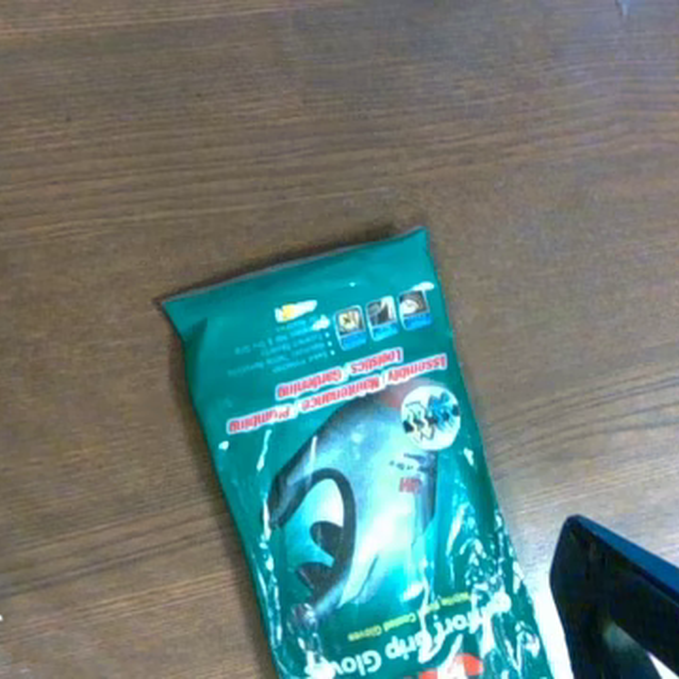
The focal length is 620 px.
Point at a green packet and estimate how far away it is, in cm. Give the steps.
Pixel: (317, 338)
Edge pixels: (236, 521), (481, 451)
Apparent span = √((481 − 236)² + (521 − 451)²) = 255 px
Physical span ≈ 12.9 cm
Distance from the camera = focal length × physical span / apparent span = 620 × 12.9 / 255 = 31.4 cm
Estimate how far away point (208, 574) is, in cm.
30.2
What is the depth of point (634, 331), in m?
0.352
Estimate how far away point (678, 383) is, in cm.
35.5
